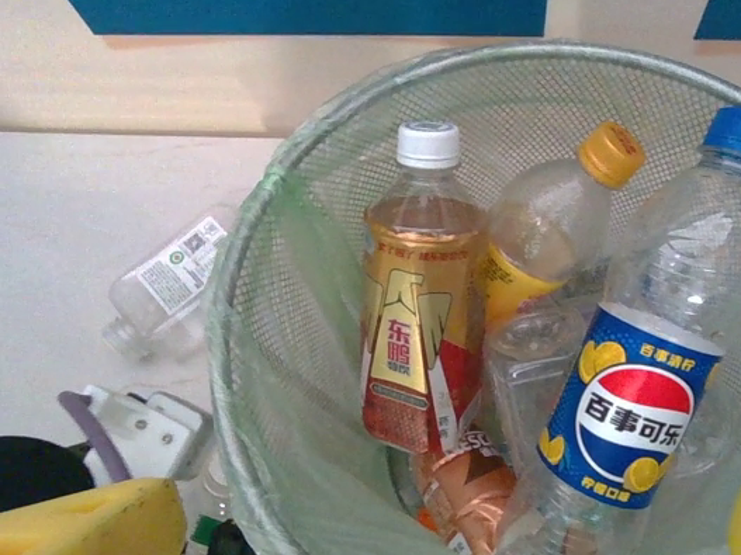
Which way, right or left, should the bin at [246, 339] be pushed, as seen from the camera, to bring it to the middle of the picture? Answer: right
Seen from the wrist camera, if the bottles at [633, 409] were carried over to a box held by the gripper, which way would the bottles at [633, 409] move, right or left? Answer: left
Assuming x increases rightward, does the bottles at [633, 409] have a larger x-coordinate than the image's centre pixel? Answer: yes
